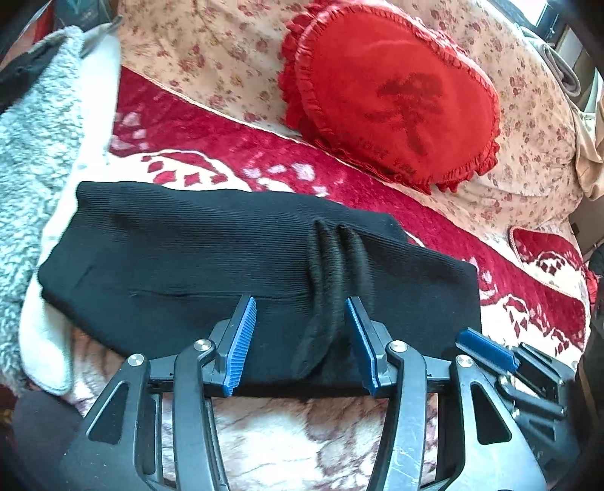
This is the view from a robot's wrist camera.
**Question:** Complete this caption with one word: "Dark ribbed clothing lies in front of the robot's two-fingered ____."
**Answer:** Gripper

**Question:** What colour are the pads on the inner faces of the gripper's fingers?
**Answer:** Blue

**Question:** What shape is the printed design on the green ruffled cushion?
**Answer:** A tree-like shape, but the cushion is red.

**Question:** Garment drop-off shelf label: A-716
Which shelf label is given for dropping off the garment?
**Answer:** The garment should go to the shelf labelled A-716.

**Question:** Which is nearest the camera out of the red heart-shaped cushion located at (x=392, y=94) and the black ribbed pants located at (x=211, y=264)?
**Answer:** the black ribbed pants

